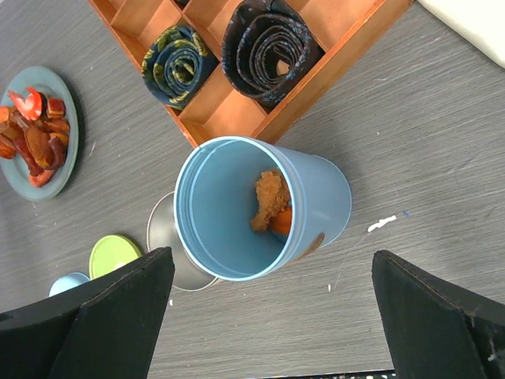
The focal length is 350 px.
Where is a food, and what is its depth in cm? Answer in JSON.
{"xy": [33, 132], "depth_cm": 52.7}
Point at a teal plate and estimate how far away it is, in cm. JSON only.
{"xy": [44, 79], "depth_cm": 54.6}
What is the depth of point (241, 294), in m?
0.433
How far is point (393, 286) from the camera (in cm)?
12.1
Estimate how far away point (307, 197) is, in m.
0.246
